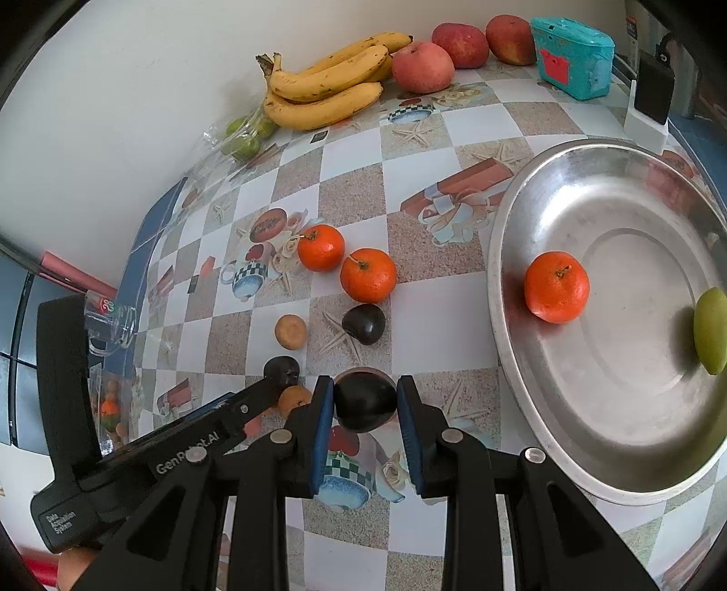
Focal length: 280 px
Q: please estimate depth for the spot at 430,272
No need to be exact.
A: 18cm
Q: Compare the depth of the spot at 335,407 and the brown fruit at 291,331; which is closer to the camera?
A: the spot at 335,407
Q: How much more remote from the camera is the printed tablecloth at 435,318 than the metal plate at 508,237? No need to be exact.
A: 3cm
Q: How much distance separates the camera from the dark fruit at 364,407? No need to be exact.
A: 11cm
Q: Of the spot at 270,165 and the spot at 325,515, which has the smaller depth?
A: the spot at 325,515
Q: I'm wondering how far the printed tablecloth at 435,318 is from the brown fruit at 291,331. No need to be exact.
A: 10cm
